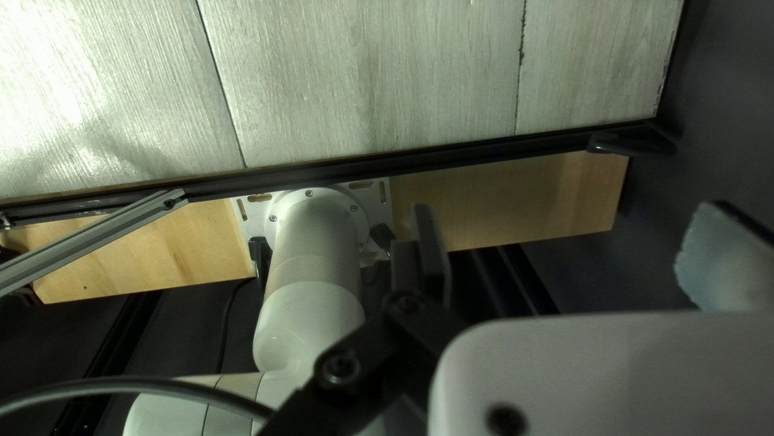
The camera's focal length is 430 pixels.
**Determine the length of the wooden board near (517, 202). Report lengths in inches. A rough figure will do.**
11

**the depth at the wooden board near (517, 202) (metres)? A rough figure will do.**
0.54

